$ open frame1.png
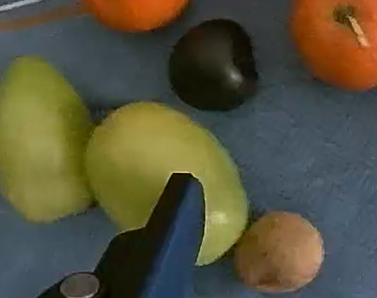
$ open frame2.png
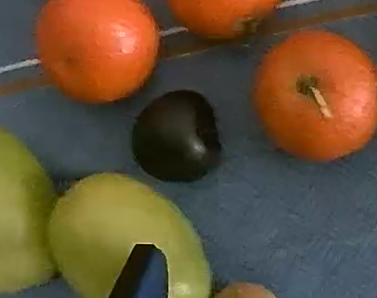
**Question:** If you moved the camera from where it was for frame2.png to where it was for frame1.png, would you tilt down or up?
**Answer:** down

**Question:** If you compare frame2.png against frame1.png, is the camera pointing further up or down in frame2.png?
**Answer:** up

